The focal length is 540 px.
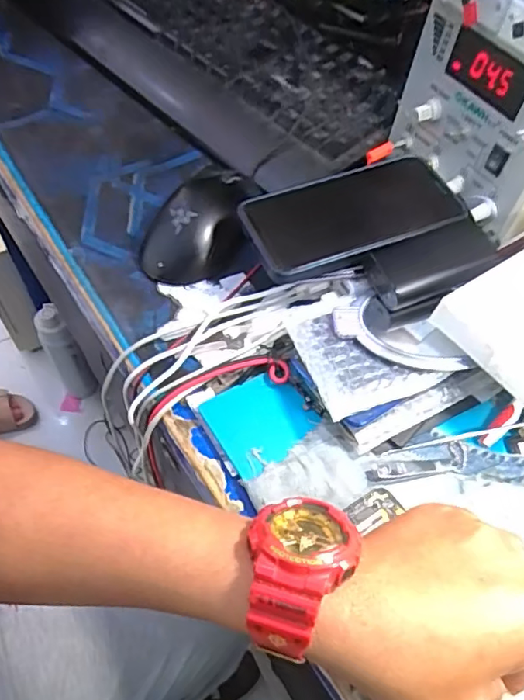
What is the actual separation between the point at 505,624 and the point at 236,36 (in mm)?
599

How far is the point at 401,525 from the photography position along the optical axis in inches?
9.90

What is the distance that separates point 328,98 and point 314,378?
1.049 ft

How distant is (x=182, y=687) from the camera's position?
0.499 meters

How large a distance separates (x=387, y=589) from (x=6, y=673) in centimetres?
39.6

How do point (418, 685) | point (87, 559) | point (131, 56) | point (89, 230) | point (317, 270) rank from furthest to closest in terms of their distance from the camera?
point (131, 56) > point (89, 230) > point (317, 270) > point (87, 559) > point (418, 685)

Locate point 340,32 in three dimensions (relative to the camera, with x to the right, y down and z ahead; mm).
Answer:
(76, -298, 594)

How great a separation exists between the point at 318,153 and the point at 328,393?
263 mm

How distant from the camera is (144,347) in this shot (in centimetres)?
40.6

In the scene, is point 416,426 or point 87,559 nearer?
point 87,559

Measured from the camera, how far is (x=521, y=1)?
1.284ft

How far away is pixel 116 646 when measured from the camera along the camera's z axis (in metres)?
0.470

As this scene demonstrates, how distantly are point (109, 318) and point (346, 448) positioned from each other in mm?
212

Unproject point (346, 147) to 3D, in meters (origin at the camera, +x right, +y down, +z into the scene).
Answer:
(0.074, -0.169, 0.519)

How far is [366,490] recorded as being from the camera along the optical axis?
33.7cm

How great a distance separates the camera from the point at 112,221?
1.594 feet

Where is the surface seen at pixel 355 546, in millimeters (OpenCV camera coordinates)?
(40, 88, 221)

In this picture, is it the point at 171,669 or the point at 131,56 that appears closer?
the point at 171,669

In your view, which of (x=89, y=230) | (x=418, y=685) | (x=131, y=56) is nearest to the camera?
(x=418, y=685)

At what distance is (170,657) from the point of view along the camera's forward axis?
483 millimetres

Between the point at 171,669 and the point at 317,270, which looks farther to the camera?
the point at 171,669

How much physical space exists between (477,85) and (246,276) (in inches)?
8.55

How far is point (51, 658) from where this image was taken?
44.3cm
